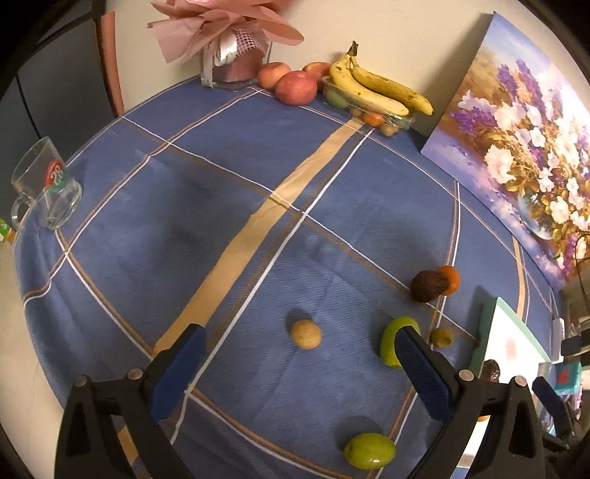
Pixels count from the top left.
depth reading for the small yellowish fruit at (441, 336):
7.8in.
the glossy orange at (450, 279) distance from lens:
8.4in.
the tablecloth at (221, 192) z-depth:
9.4in.
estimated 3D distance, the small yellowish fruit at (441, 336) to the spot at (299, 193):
9.0in.
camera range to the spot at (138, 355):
6.1in.
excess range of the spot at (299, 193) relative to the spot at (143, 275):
2.7in.
